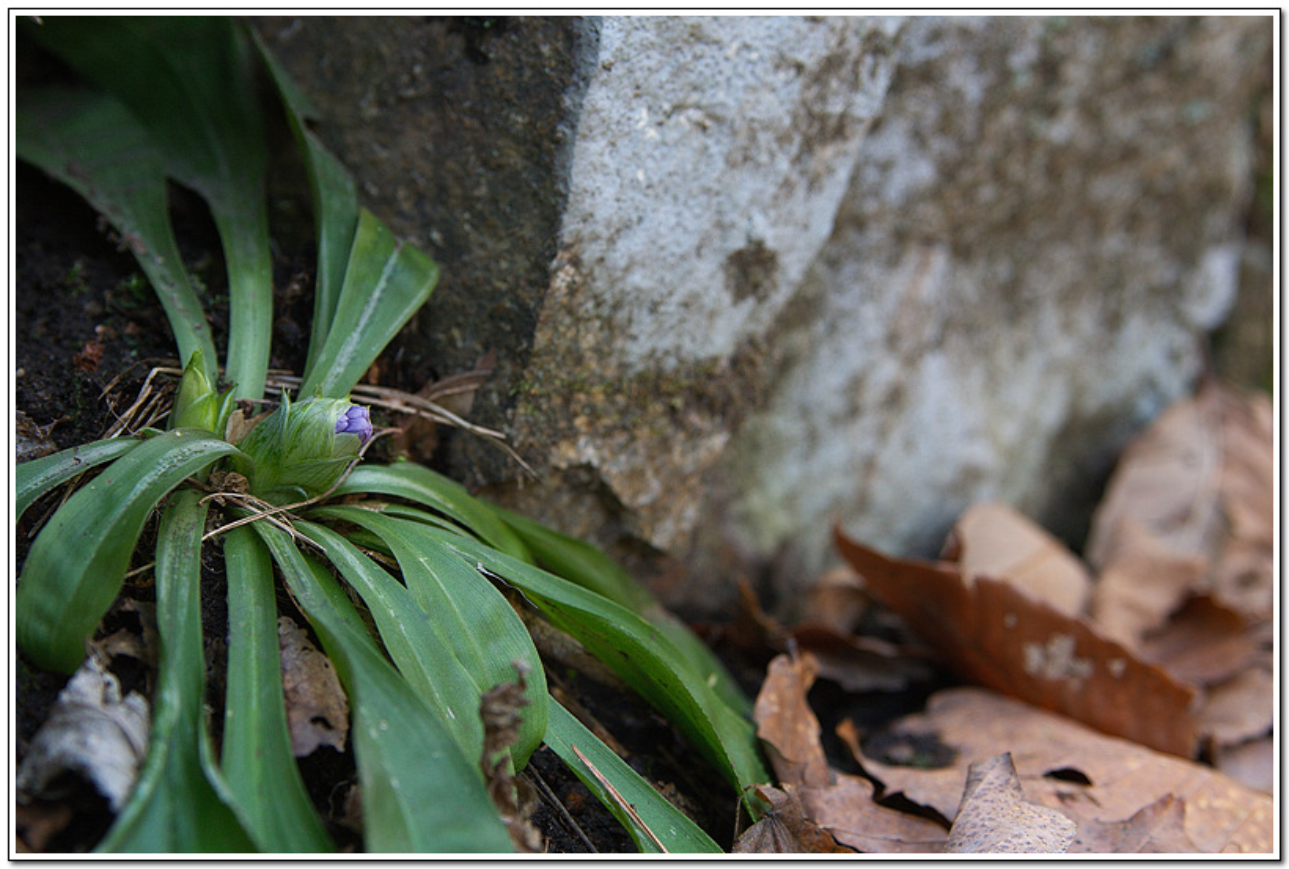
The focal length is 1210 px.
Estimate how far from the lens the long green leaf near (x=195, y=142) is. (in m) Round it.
around 0.27 m
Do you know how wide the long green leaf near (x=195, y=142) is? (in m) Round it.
around 0.02 m
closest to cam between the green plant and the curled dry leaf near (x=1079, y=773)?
the green plant
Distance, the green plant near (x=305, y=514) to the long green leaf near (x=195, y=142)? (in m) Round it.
around 0.10 m
